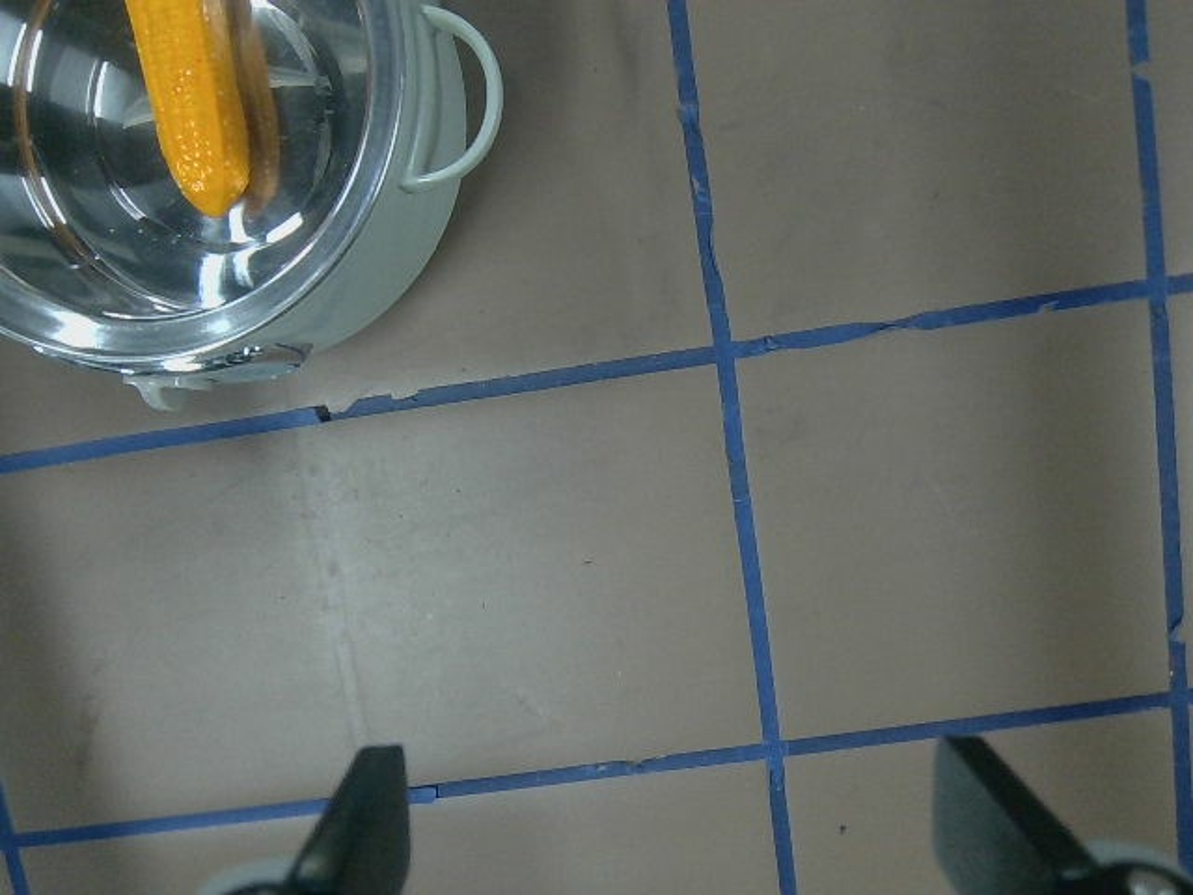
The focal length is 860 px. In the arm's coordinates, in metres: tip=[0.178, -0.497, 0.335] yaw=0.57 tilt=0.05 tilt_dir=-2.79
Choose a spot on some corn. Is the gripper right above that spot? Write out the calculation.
Corn: at (183, 41)
Going straight down, the gripper lands at: (653, 500)
Offset right in the picture ≈ -0.209 m
Offset up in the picture ≈ 0.224 m
Picture right, in the arm's axes = (cos(yaw), sin(yaw)) = (cos(0.57), sin(0.57)) = (0.842, 0.540)
Picture up, in the arm's axes = (-sin(yaw), cos(yaw)) = (-0.540, 0.842)
Move = offset right × picture right + offset up × picture up = -0.209 × (0.842, 0.540) + 0.224 × (-0.540, 0.842) = (-0.297, 0.076) m
Goal = tip + move = (0.178, -0.497) + (-0.297, 0.076) = (-0.119, -0.421) m
Distance to move = √((-0.297)² + 0.076²) = 0.307 m
Lined up (within 0.02 m)? 0.307 ≥ 0.02, so no
